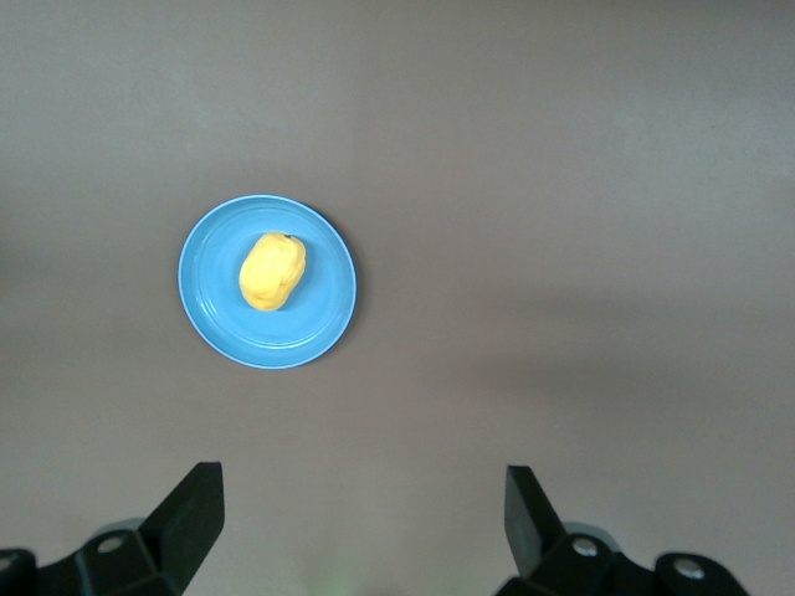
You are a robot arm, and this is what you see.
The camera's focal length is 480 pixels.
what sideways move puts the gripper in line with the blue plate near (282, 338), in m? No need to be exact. left: 0.13
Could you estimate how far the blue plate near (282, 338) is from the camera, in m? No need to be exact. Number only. 0.57
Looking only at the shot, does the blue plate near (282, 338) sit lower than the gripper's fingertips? no
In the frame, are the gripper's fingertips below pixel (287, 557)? no
